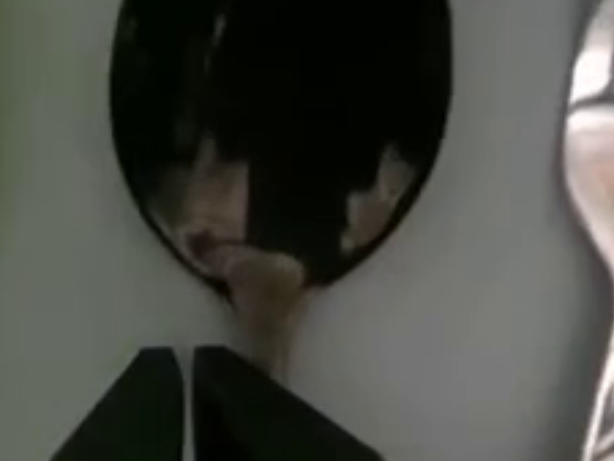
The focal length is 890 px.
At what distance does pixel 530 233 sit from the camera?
0.12m

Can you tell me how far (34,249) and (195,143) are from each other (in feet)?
0.09

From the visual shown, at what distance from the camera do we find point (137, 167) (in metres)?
0.10

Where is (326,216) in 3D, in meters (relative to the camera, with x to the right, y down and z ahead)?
(0.002, -0.002, 0.106)

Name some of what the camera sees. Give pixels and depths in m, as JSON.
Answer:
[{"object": "dark spoon", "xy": [282, 31], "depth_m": 0.103}]

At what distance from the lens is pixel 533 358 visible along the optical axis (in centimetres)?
12.1

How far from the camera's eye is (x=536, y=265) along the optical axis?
0.399ft

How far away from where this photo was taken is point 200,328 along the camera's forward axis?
11.5cm

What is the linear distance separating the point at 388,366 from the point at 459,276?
0.048 ft

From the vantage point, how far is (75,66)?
11.3 cm

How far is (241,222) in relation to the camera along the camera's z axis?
0.346 feet

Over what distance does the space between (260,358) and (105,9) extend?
49 mm

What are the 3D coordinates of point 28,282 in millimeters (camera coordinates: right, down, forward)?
(-37, 7, 112)

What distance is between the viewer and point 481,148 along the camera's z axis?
4.79 inches

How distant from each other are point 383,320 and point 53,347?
0.142ft
